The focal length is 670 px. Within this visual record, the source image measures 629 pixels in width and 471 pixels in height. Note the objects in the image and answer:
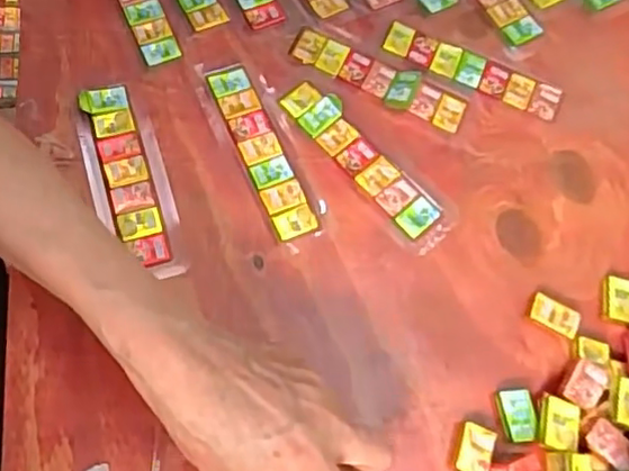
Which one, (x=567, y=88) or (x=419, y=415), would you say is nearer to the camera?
(x=419, y=415)

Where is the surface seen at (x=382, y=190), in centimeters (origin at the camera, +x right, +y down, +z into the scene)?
(3.8, -3.0, 43.8)

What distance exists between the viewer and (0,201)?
0.972 ft

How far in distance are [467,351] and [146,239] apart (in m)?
0.20

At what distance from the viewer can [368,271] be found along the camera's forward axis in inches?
16.92

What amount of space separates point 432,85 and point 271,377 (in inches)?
9.32

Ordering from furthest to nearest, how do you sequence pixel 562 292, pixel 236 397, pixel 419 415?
pixel 562 292 > pixel 419 415 > pixel 236 397

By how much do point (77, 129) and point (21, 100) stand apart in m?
0.05

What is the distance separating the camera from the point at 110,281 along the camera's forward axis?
0.31m

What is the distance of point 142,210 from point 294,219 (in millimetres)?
92

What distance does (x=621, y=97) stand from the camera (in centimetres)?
50.9

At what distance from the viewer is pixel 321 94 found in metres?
0.45

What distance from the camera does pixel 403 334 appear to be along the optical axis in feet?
1.39

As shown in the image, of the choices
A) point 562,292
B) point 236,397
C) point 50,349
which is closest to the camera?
point 236,397

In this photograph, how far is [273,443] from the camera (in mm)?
320

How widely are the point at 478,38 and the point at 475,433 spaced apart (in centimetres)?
26.1

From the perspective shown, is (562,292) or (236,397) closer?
(236,397)

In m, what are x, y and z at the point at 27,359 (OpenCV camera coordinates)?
(-0.160, 0.070, 0.361)

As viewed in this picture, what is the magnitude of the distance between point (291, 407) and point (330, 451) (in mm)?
26

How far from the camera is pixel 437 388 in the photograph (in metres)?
0.42

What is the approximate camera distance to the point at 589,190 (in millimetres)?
484

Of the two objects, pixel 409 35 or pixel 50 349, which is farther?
pixel 409 35

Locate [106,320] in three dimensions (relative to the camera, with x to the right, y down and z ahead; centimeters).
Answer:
(-9.8, 4.0, 30.8)
